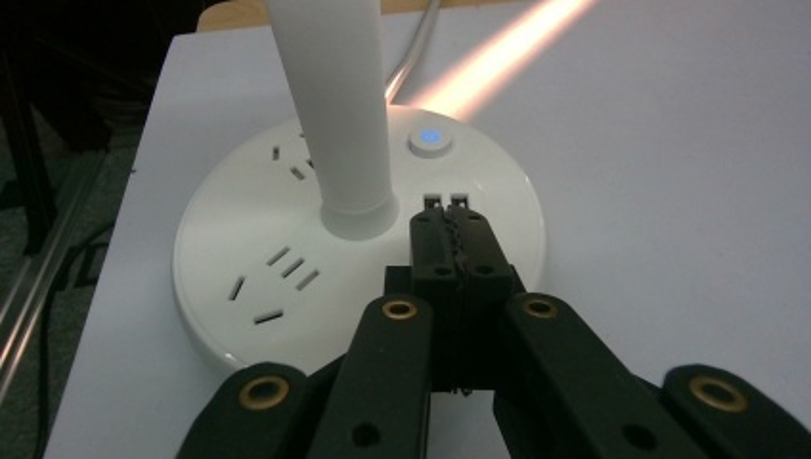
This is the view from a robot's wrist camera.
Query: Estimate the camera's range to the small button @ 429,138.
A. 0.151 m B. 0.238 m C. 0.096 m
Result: A. 0.151 m
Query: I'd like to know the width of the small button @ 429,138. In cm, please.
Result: 1.5 cm
